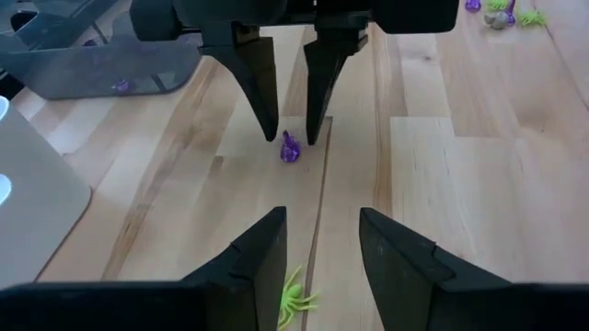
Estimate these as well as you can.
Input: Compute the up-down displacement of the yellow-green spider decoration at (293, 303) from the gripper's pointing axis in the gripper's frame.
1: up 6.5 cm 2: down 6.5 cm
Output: 2
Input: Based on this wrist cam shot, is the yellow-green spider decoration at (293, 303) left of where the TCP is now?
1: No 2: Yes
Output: 2
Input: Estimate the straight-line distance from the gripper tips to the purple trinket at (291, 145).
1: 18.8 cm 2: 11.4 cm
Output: 2
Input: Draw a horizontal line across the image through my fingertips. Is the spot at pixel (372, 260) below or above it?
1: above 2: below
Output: 2
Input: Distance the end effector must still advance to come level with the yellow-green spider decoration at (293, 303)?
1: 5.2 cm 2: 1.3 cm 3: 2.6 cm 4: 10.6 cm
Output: 3
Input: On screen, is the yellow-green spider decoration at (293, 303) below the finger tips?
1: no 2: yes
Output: 2
